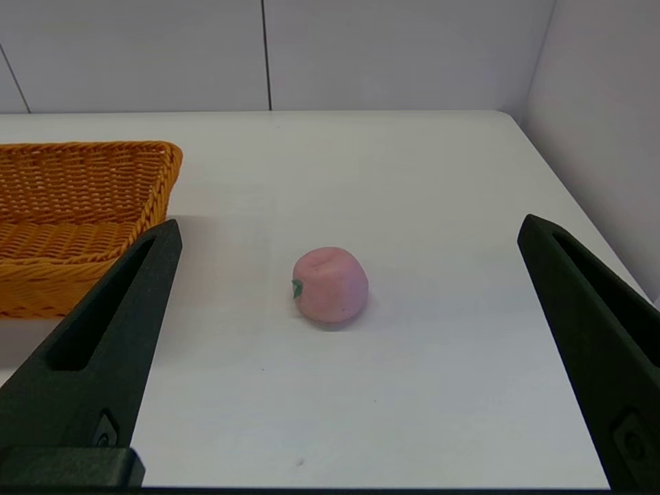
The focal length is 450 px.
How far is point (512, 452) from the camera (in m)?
0.270
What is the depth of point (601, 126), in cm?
48.3
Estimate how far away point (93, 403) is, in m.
0.073
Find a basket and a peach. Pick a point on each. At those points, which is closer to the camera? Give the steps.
Basket: pixel (6, 222), depth: about 46.3 cm
Peach: pixel (330, 280), depth: about 32.6 cm
Comparison: 32.6 < 46.3
Closer to the camera: peach
